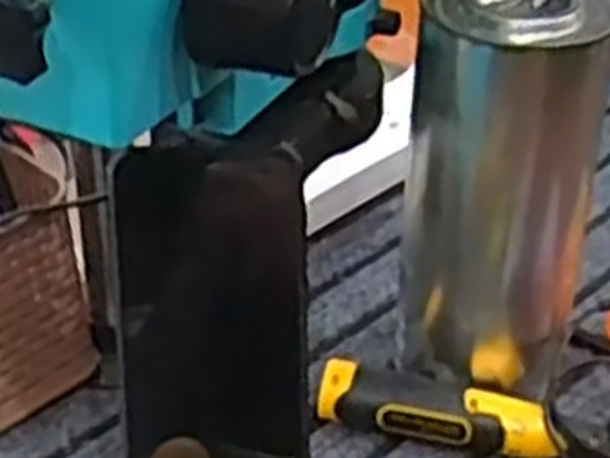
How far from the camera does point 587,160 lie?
22.19 inches

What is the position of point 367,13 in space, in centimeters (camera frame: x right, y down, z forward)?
(2.8, -9.6, 56.6)

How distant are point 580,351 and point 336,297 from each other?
0.441 ft

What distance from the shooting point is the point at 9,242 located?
55.6cm

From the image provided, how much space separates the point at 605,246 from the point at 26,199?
337 millimetres

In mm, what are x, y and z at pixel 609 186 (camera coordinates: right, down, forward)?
(191, -27, 794)

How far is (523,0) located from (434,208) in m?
0.100

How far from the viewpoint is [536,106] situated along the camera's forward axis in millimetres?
542

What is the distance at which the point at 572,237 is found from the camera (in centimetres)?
58.8

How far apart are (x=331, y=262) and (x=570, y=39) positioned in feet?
0.786

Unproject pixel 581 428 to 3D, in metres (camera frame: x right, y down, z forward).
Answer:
(0.130, 0.093, 0.593)

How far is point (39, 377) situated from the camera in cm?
60.5

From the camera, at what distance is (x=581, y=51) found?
529mm

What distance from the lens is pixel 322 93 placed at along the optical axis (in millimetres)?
580

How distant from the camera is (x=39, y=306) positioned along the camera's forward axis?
0.585m

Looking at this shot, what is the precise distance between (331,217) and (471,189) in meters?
0.193

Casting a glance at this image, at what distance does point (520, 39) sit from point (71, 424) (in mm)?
277

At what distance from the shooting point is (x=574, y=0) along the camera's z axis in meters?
0.546
